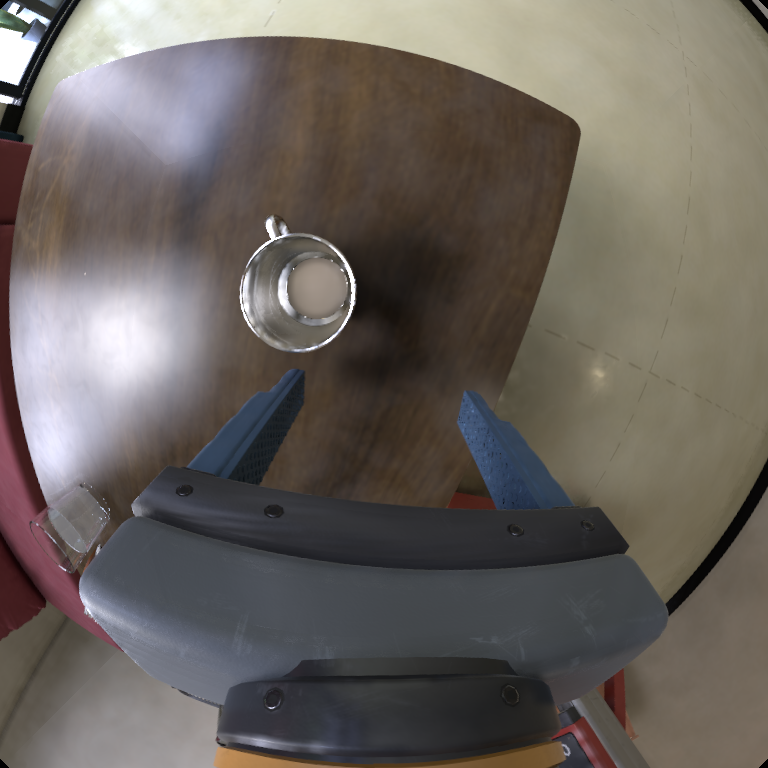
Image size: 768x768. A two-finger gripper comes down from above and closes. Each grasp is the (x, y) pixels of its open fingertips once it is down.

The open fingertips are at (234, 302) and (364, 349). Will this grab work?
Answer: Yes

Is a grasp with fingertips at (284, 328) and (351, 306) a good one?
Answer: No

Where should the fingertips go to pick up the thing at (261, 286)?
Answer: [[298, 205], [322, 351]]

